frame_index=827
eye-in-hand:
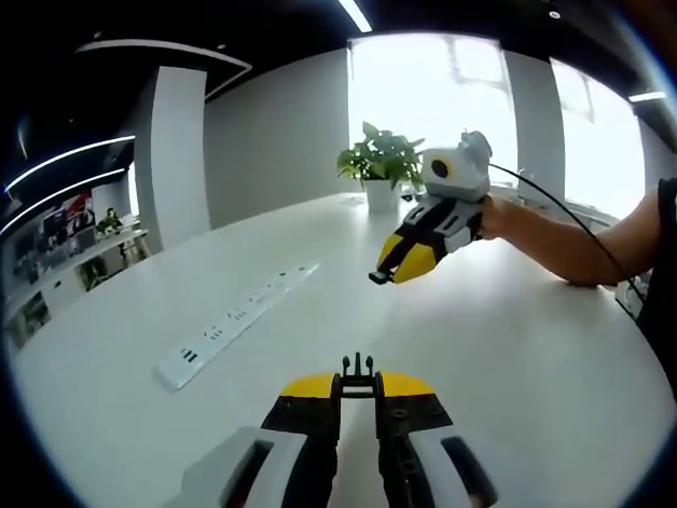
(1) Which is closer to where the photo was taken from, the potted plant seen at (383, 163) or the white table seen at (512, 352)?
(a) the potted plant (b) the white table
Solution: (b)
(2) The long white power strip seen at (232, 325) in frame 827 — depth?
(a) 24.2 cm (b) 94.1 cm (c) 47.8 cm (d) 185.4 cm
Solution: (a)
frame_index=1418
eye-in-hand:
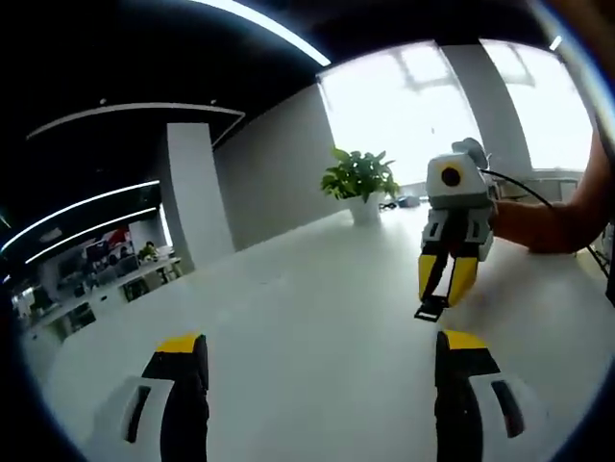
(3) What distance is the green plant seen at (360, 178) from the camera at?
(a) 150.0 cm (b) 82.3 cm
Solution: (b)
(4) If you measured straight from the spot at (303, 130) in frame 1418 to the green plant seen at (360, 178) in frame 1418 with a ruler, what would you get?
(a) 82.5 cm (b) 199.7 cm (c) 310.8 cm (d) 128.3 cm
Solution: (b)
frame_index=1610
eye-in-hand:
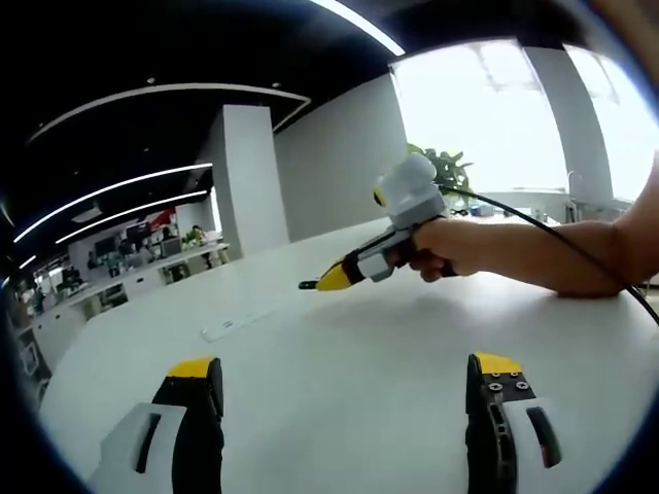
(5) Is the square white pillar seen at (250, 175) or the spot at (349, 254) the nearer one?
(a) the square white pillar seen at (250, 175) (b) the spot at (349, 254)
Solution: (b)
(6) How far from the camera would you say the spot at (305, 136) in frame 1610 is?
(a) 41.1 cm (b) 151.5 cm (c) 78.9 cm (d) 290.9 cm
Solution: (d)
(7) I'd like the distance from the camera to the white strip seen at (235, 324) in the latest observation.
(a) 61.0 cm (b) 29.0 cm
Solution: (b)
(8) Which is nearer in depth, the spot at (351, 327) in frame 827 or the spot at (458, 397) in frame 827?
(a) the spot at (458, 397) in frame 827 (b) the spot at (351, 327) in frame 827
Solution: (a)
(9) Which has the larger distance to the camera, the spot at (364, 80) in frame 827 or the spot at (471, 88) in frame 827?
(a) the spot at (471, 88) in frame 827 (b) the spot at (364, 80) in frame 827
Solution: (b)
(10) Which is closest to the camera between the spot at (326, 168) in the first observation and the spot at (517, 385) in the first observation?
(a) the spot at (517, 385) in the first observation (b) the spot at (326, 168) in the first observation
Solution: (a)
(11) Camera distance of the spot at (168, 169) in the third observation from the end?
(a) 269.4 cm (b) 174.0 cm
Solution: (b)
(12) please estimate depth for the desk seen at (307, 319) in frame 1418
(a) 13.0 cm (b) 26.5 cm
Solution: (b)
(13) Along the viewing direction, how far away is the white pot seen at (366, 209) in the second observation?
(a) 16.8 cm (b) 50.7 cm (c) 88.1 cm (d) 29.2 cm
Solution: (c)
